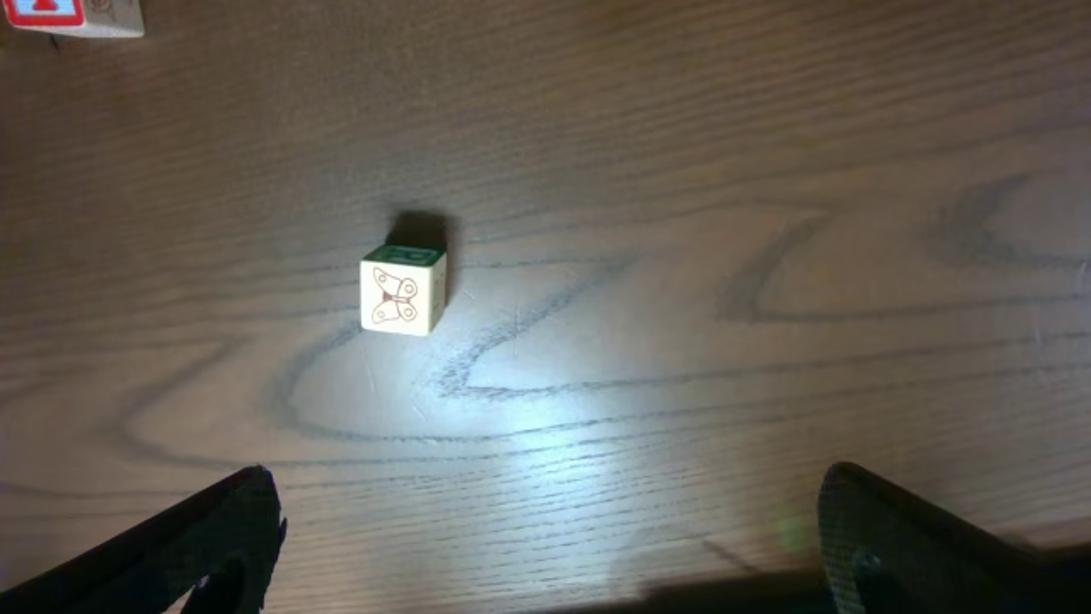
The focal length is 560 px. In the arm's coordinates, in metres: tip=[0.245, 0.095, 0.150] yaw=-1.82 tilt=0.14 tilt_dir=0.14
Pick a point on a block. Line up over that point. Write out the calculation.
Block: at (403, 272)
Going straight down, the gripper lands at: (561, 273)
Error right in the picture: about -0.064 m
Error up in the picture: about 0.007 m
Picture right, in the arm's axes = (cos(yaw), sin(yaw)) = (cos(-1.82), sin(-1.82)) = (-0.247, -0.969)
Picture up, in the arm's axes = (-sin(yaw), cos(yaw)) = (0.969, -0.247)
Move = error right * picture right + error up * picture up = -0.064 * (-0.247, -0.969) + 0.007 * (0.969, -0.247) = (0.023, 0.060) m
New position = tip + move = (0.245, 0.095) + (0.023, 0.060) = (0.268, 0.155) m
Length of the move = sqrt(0.023^2 + 0.060^2) = 0.064 m
Lined up before moving (within 0.02 m)? 0.064 >= 0.02, so no
